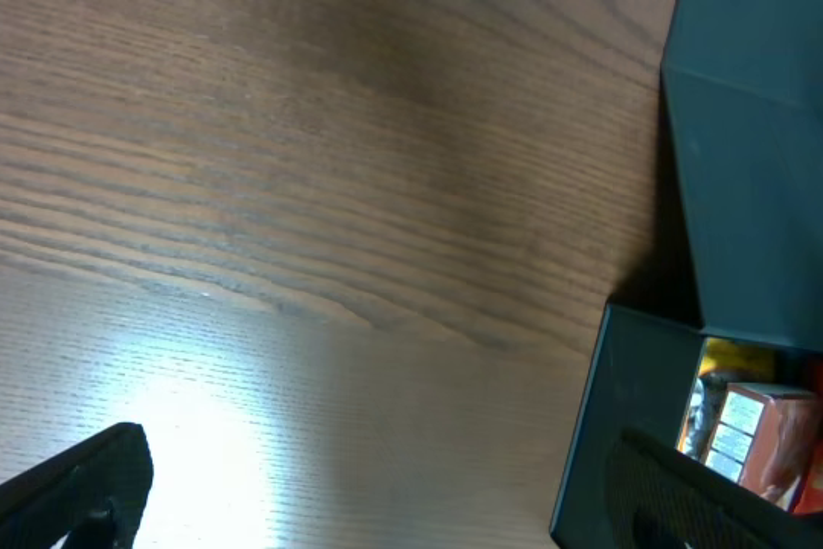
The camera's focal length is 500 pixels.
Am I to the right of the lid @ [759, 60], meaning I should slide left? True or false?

false

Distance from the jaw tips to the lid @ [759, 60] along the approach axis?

12.1 inches

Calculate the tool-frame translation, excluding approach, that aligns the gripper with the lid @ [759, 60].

right: 10.7 inches; up: 2.2 inches

